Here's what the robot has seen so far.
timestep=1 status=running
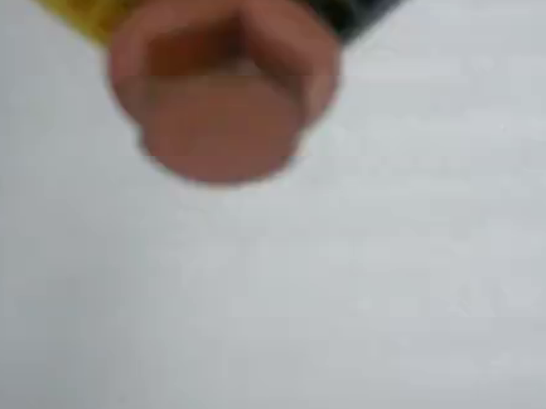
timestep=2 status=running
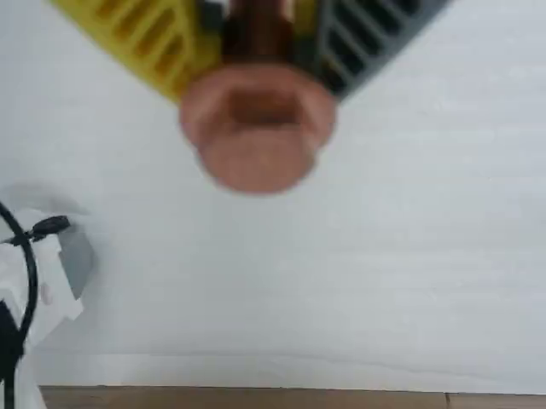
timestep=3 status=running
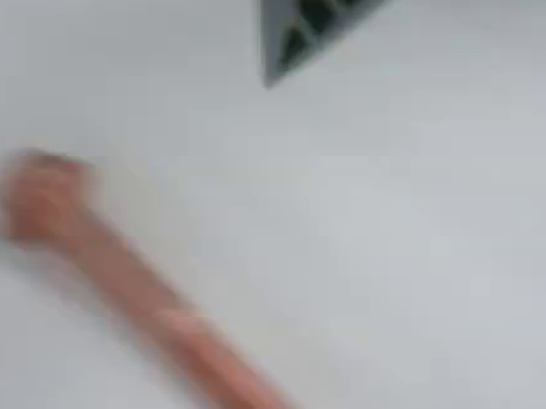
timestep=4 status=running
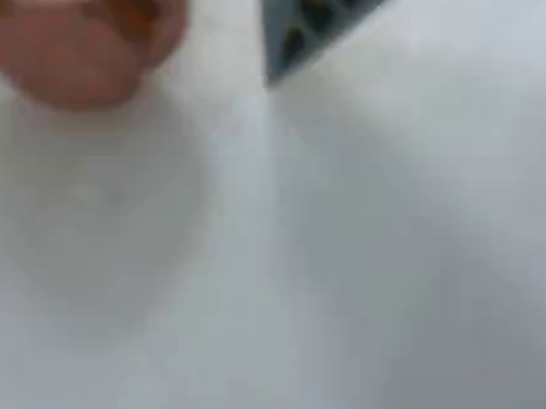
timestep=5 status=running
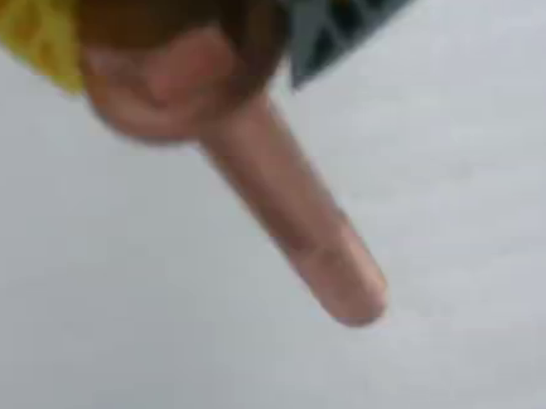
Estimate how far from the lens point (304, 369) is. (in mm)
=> 312 mm
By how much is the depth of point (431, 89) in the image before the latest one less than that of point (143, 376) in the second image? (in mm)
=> 206 mm
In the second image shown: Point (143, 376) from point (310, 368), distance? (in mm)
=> 140 mm
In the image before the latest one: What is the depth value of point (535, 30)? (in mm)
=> 113 mm
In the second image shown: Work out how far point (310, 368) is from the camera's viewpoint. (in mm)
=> 323 mm
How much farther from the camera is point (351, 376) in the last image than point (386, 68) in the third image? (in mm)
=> 88 mm
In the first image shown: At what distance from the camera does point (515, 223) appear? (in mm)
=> 257 mm
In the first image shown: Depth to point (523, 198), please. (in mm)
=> 257 mm
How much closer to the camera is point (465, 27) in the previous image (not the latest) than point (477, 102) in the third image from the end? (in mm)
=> 116 mm
